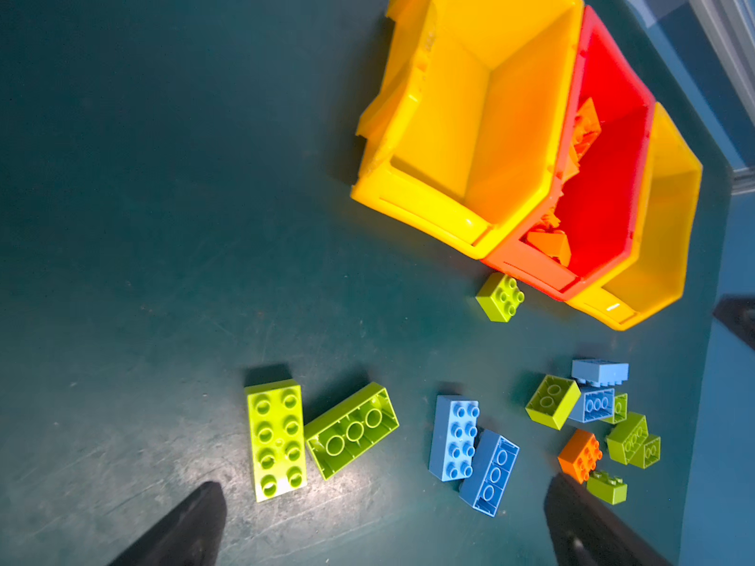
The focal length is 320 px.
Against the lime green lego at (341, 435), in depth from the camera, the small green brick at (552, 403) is farther.
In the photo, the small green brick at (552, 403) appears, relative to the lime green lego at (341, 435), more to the right.
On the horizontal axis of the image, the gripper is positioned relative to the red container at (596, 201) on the left.
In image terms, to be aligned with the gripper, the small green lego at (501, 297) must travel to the left.
